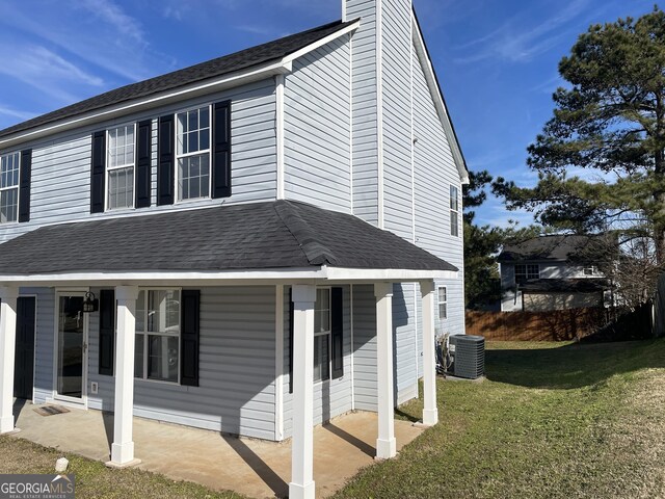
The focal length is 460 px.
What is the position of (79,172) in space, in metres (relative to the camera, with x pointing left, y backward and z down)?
(5.40, -9.90, -1.65)

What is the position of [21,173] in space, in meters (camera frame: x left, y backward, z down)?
(7.36, -10.98, -1.81)

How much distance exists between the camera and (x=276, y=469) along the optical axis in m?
6.08

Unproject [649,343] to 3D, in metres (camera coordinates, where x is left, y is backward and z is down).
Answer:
(-10.99, -16.06, 3.26)

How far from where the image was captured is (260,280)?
214 inches

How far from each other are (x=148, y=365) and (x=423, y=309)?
509 cm

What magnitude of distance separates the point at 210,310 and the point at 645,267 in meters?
21.5

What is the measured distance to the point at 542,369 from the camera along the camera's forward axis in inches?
570

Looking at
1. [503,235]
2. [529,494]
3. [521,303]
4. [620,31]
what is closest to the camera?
[529,494]

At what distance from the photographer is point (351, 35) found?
9734 millimetres

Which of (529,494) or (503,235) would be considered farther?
(503,235)

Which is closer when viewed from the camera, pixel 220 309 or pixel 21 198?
pixel 220 309

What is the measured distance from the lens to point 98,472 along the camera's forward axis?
5.95 meters

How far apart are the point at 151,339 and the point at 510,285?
30894 millimetres

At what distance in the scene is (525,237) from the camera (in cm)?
2636

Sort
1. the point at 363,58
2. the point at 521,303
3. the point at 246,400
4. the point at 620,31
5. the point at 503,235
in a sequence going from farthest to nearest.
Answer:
the point at 521,303 → the point at 503,235 → the point at 620,31 → the point at 363,58 → the point at 246,400

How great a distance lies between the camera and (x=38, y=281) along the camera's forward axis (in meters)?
7.37

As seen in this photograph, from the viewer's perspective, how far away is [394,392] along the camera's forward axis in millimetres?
9500

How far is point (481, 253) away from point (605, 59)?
11131 mm

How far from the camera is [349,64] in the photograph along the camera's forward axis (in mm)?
9703

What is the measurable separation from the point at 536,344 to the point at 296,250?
22.2 meters

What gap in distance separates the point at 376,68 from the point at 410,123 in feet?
6.74

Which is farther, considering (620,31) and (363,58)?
(620,31)
